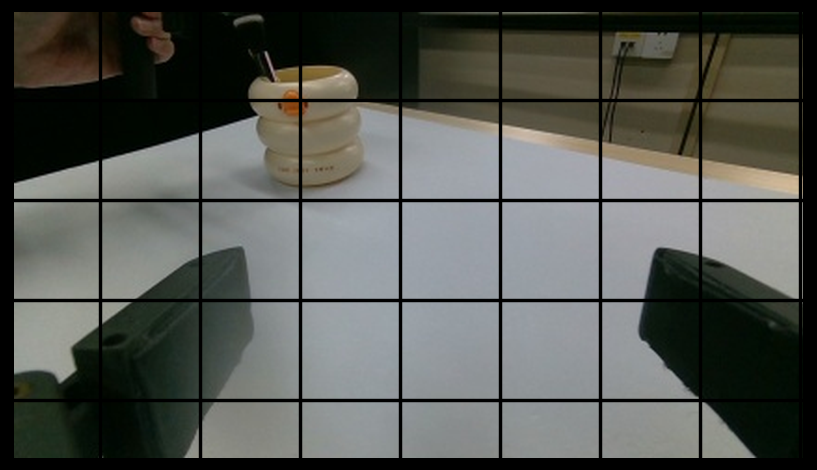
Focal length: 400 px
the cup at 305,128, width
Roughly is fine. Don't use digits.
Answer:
Ten centimetres.
